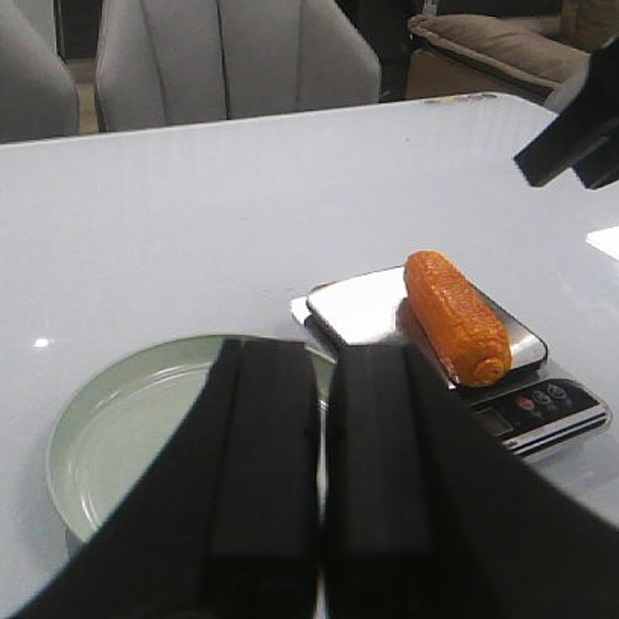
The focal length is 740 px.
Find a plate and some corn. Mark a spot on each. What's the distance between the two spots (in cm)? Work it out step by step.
Plate: at (123, 414), depth ≈ 46.7 cm
Corn: at (466, 333), depth ≈ 47.2 cm
Gap in the image plane ≈ 22.0 cm
Depth gap = 47.2 - 46.7 = 0.5 cm
Total distance = sqrt(gap in the image plane^2 + depth gap^2) = sqrt(22.0^2 + 0.5^2) = 22.0 cm
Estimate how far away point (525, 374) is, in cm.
51.8
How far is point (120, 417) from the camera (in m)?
0.465
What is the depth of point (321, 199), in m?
0.795
